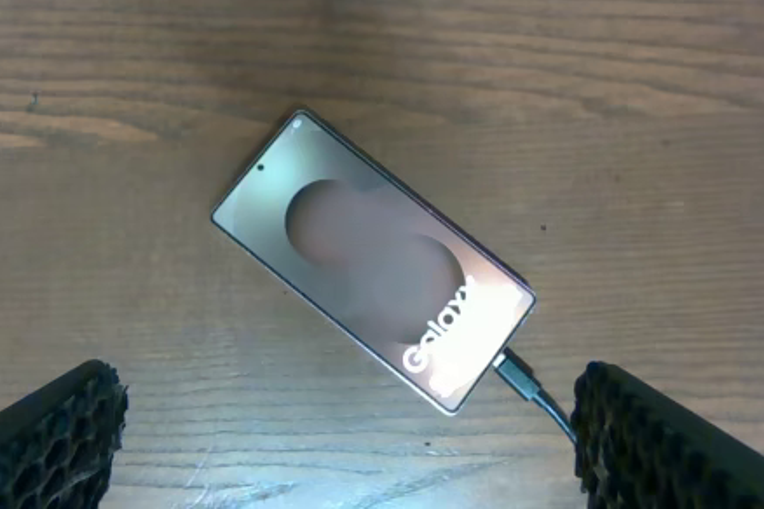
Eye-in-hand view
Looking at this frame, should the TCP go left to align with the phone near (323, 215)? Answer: Yes.
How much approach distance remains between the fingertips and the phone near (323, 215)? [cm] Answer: 19.0 centimeters.
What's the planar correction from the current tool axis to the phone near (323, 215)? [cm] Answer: Left: 1.5 centimeters, down: 6.7 centimeters.
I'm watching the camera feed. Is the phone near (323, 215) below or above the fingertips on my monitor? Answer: Above.
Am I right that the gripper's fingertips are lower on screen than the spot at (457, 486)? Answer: No.
